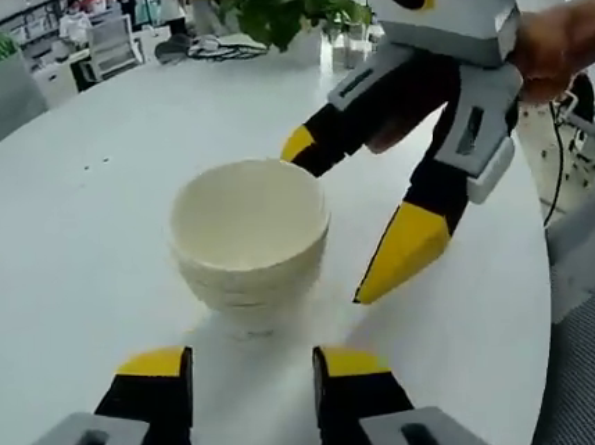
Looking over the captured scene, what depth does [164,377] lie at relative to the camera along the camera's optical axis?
0.077 meters

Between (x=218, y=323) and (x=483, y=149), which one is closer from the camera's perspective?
(x=483, y=149)

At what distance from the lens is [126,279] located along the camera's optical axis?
22.7 centimetres

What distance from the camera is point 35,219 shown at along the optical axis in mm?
271

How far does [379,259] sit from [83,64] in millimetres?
2968

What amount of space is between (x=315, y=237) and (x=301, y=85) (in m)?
0.535

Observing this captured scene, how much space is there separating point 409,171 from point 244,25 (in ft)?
1.909

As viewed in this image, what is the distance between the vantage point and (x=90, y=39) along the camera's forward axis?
1.720 meters

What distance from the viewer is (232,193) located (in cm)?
14.2

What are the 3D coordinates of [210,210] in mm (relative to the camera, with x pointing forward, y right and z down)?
(133, -41, -6)

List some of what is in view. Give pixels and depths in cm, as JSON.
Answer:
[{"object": "potted plant", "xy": [297, 2], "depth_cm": 52.8}, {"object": "plain white table", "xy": [50, 225], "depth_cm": 26.7}]

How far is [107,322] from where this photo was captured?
0.195 metres

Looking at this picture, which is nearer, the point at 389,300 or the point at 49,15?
the point at 389,300

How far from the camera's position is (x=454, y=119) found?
113 mm

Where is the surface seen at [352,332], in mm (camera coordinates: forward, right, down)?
(205, 43, 81)

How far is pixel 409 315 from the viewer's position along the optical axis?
215mm

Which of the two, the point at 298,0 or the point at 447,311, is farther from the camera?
the point at 298,0

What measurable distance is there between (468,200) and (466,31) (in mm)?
73
